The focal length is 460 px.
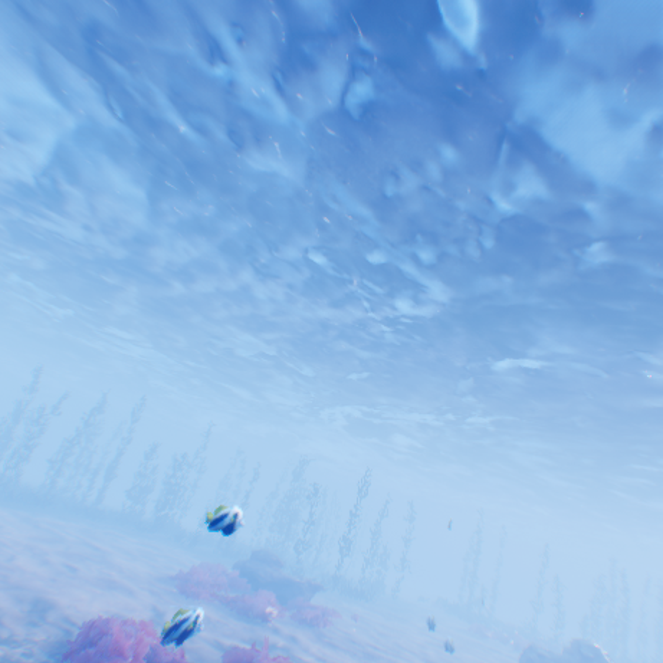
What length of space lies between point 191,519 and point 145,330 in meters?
33.6

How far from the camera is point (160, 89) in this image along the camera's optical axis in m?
13.0

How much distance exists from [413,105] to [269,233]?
808 centimetres

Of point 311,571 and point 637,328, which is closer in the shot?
point 637,328

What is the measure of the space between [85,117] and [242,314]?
12.3 metres

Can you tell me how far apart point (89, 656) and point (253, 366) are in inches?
1040

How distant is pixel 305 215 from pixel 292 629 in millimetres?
14270

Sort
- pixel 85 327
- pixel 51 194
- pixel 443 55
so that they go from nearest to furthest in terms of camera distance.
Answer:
1. pixel 443 55
2. pixel 51 194
3. pixel 85 327

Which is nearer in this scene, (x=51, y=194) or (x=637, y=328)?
(x=637, y=328)

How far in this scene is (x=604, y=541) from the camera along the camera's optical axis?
61941 millimetres

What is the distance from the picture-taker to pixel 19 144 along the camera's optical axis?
17542 millimetres

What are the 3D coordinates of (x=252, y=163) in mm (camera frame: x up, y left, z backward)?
(5043, 2326, -14413)

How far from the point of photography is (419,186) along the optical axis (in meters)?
13.0

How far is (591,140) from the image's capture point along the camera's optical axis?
10083mm

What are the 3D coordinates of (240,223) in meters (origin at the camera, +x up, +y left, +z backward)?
(3.95, 3.29, -17.59)

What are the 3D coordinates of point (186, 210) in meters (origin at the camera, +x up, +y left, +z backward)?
(4.48, 5.38, -17.98)

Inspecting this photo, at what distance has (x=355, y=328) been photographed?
74.8 feet

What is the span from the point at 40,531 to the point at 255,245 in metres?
15.6

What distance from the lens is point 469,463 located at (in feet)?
139

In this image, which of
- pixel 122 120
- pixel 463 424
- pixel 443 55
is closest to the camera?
pixel 443 55

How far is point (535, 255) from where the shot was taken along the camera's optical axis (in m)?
13.9

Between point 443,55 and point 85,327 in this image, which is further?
point 85,327

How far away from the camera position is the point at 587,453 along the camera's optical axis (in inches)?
1157
